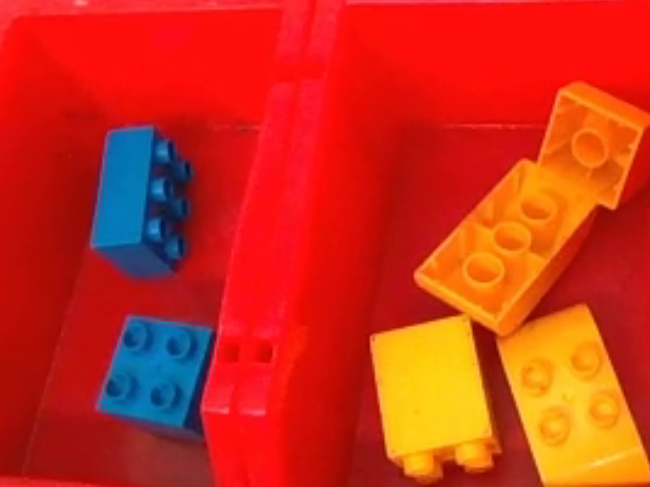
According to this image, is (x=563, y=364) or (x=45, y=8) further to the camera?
(x=45, y=8)

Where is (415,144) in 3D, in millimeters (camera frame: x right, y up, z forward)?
(34, 37, 356)

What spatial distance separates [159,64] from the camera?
351 mm

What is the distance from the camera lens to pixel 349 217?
30.9 cm

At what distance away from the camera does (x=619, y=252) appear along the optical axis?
31.9cm

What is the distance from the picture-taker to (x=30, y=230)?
35.5 centimetres

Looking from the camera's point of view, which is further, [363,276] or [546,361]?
[363,276]

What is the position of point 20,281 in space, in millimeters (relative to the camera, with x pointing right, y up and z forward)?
(-107, -13, 352)

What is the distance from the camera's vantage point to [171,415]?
30.5 cm

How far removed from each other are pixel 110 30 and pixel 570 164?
166 mm

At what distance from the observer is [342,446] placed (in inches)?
12.15

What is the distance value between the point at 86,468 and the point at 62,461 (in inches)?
0.40

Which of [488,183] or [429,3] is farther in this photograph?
[488,183]

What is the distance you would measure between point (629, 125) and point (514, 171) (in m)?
0.044

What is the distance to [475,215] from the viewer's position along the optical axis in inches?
12.19

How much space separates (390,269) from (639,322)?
0.289 ft

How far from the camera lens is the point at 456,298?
285mm

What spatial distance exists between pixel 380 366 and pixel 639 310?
0.089 metres

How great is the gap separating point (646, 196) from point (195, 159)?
17.5 cm

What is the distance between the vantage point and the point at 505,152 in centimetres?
34.5

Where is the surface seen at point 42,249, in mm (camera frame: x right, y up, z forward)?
(-102, -1, 363)
